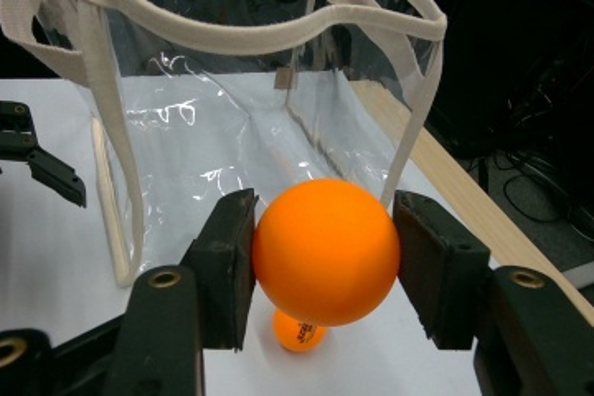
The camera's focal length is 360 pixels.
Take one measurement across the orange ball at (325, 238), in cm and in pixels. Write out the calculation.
Real span ≈ 3.7 cm
Edge pixels: (325, 179), (325, 325)
Apparent span = 325 − 179 = 146 px
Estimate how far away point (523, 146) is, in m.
1.736
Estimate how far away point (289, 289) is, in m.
0.082
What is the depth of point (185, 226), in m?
0.316
